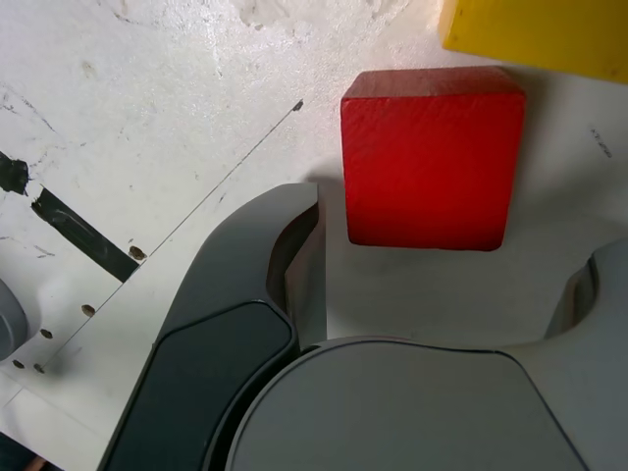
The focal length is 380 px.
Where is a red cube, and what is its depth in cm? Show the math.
Pixel: (431, 157)
Edge pixels: (343, 154), (516, 160)
Size in the image = √((516 − 343)² + (160 − 154)²) = 173 px
Real size ≈ 4.0 cm
Depth = focal length × real size ÷ size in the image = 380 × 4.0 ÷ 173 = 8.8 cm
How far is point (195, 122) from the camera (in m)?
0.143
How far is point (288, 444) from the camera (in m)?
0.052
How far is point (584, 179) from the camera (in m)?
0.120
